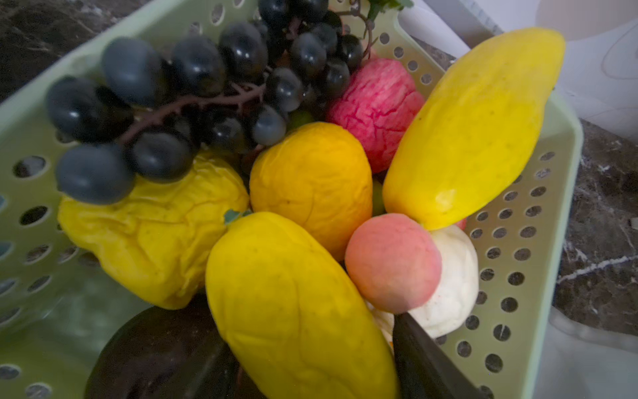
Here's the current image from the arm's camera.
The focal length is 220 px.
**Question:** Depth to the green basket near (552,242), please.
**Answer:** Roughly 12.2cm.

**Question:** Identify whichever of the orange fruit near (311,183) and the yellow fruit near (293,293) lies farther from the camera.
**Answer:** The orange fruit.

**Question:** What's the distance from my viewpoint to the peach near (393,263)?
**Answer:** Roughly 8.2cm.

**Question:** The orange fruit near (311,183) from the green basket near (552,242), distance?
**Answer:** Roughly 13.8cm.

